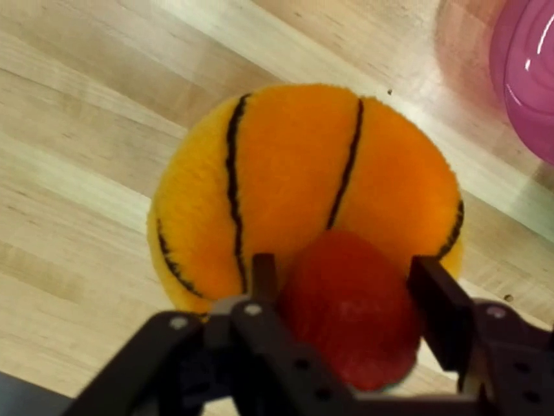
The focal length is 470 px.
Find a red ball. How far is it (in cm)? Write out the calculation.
Location: (353, 317)
Opposite edges: (298, 257), (413, 365)
Size in the image = √((413 − 298)² + (365 − 257)²) = 158 px
Actual size ≈ 4.8 cm
Depth = focal length × actual size ÷ size in the image = 470 × 4.8 ÷ 158 = 14.3 cm
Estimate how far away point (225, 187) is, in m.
0.170
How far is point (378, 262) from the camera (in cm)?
15.1
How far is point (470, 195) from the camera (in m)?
0.303
